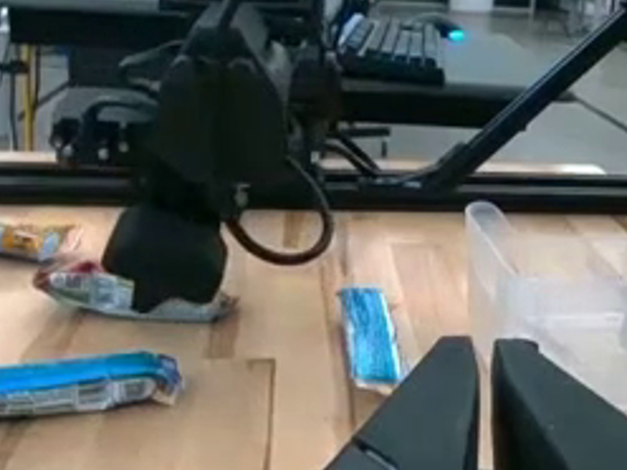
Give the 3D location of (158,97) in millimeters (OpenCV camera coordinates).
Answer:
(-77, -69, 423)

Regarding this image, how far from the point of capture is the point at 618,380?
455 mm

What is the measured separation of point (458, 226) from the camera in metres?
0.735

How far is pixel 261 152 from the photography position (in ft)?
1.391

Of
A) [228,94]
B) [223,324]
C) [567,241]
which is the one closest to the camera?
[228,94]

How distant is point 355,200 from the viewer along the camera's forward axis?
785 millimetres

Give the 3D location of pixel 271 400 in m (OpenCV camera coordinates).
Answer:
(-0.022, 0.094, 0.469)

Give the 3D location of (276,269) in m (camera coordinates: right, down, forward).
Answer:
(-0.026, 0.026, 0.629)

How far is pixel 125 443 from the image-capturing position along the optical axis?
43.2 centimetres

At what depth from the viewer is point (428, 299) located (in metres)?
0.589

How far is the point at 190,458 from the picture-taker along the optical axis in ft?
1.381

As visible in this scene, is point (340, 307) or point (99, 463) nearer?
point (99, 463)

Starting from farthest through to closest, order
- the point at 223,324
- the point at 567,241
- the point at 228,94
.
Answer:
the point at 567,241 > the point at 223,324 > the point at 228,94

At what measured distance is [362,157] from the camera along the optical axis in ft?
2.731

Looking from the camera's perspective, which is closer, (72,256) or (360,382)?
(360,382)

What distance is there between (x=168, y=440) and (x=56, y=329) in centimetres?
14.5

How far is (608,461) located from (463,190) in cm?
75.3

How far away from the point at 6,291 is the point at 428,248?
1.035ft

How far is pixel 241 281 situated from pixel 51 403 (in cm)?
18.9

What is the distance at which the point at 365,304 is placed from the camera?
563mm

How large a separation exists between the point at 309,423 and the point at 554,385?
376mm

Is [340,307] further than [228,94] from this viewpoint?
Yes

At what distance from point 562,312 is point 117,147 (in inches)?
10.02
